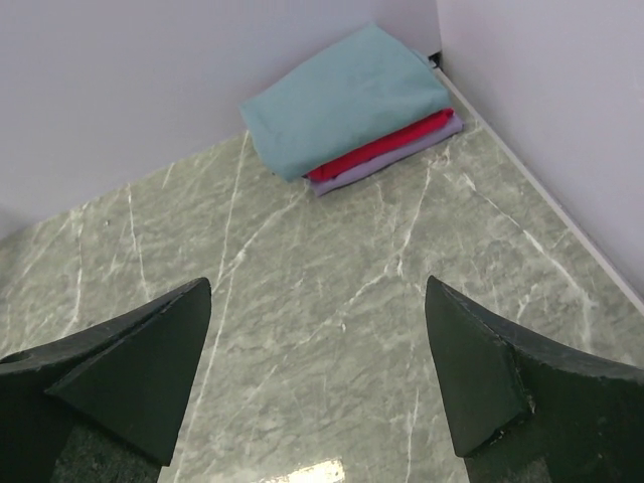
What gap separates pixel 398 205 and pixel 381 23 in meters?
0.322

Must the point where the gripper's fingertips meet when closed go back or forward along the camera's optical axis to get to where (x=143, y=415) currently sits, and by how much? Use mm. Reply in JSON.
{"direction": "back", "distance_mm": 52}

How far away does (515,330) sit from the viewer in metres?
0.095

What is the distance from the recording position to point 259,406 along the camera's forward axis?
40.6 centimetres

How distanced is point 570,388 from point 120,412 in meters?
0.089

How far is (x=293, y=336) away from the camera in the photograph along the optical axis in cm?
43.9

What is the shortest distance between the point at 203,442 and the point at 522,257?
15.02 inches

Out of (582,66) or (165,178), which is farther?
(165,178)

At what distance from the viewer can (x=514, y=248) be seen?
0.418 meters

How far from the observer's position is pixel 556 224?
1.372 ft

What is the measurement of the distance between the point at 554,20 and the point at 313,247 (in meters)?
0.342

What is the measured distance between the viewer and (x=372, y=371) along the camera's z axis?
390mm

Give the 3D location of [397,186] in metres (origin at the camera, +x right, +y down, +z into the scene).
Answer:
(0.089, -0.069, 0.516)

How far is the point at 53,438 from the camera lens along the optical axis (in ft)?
0.219

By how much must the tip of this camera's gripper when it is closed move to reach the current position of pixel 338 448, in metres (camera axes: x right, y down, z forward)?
(0.013, 0.173, 0.210)

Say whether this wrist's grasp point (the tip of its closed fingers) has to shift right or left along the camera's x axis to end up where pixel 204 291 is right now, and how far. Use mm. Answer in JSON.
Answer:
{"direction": "left", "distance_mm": 41}

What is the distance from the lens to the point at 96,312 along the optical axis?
21.83 inches

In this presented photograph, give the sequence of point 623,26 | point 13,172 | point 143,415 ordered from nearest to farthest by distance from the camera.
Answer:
point 143,415 → point 623,26 → point 13,172

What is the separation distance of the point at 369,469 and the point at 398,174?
0.347 metres

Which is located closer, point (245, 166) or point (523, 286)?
point (523, 286)

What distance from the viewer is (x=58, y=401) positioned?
0.067 metres

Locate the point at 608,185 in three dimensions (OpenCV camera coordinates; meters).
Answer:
(0.266, -0.052, 0.373)

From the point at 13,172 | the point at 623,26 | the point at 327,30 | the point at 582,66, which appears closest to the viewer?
the point at 623,26

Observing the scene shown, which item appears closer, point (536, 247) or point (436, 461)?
point (436, 461)

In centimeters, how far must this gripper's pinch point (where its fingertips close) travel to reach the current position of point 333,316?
29.6

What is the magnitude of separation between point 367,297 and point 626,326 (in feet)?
0.786

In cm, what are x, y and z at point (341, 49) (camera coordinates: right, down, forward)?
(1.7, -27.8, 57.5)
